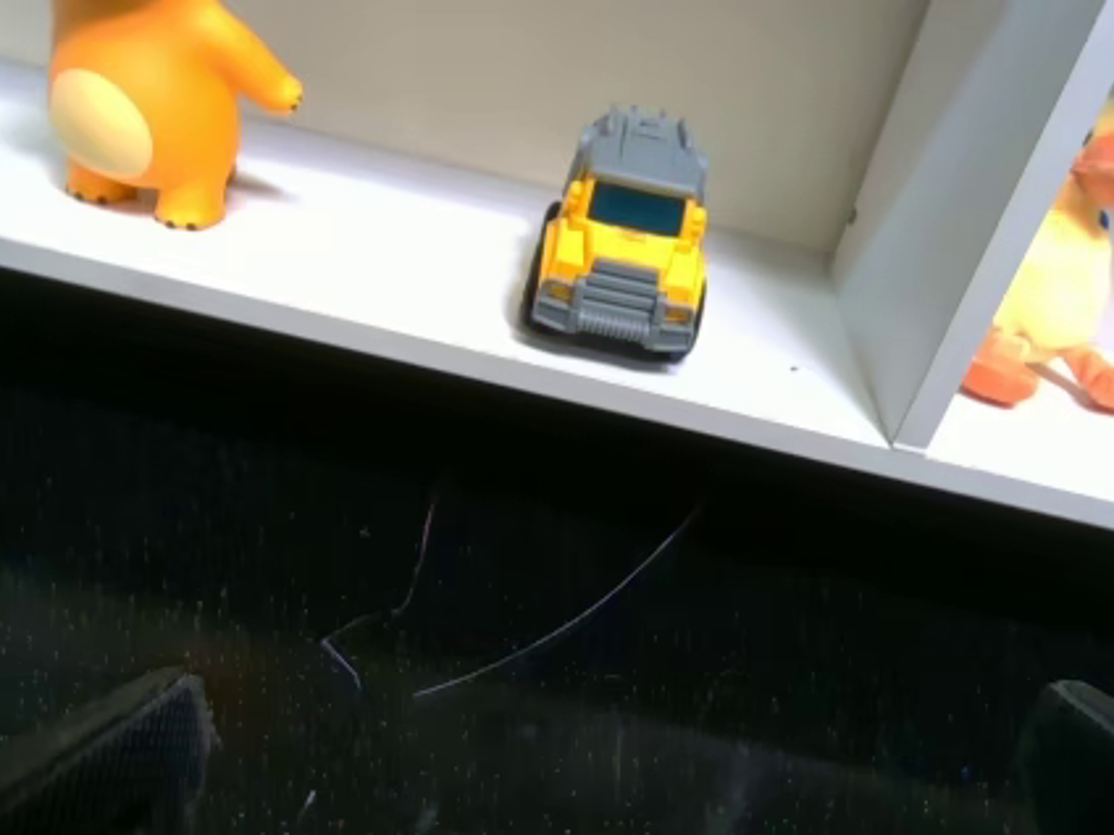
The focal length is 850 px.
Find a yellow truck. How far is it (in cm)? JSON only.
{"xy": [616, 287], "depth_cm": 28.5}
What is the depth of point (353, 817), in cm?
24.5
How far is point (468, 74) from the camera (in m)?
0.433
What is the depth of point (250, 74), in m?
0.312
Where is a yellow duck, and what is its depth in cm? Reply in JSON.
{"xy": [1052, 305], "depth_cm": 34.5}
